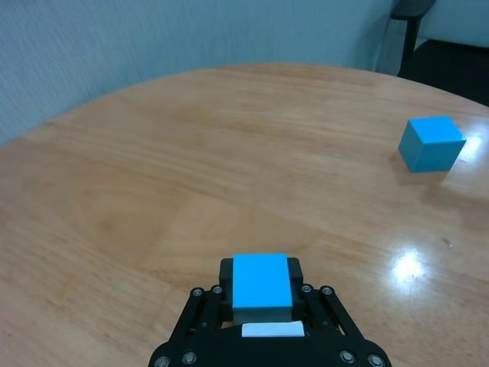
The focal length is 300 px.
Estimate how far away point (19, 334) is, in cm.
18.5
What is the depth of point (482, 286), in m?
0.172
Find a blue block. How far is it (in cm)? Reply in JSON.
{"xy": [432, 141], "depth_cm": 21.3}
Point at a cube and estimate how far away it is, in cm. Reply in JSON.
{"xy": [262, 294], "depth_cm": 14.7}
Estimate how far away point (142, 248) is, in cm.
21.7
